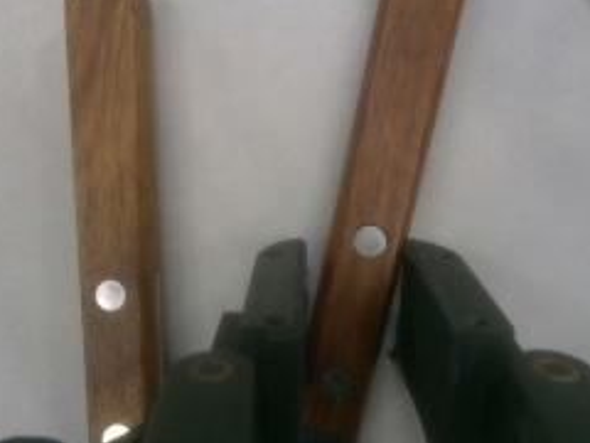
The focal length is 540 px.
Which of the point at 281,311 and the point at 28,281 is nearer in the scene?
the point at 281,311

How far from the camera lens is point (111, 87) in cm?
10.5

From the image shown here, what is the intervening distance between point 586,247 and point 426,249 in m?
0.04

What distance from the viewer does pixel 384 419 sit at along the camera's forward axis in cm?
10.8

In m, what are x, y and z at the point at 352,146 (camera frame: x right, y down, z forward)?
(0.010, -0.012, 0.088)

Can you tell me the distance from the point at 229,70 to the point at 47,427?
0.09 m

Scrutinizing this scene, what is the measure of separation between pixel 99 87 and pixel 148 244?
0.03 metres

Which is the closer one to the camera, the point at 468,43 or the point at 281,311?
the point at 281,311

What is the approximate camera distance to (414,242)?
9.2cm

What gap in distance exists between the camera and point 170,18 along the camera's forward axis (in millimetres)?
116

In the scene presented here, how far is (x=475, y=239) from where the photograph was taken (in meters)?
0.11

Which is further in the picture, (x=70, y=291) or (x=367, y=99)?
(x=70, y=291)

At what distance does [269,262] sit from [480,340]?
0.117ft

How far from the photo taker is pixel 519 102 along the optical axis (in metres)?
0.11

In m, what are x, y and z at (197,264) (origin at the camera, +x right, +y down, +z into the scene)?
(-0.020, 0.009, 0.113)

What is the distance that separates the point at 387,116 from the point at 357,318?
33mm

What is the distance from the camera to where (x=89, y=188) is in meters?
0.10

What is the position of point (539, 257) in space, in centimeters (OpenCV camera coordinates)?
(5.1, 0.7, 10.9)

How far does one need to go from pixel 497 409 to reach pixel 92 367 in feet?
0.23

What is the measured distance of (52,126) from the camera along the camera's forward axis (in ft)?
0.38

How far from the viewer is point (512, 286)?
0.357 feet
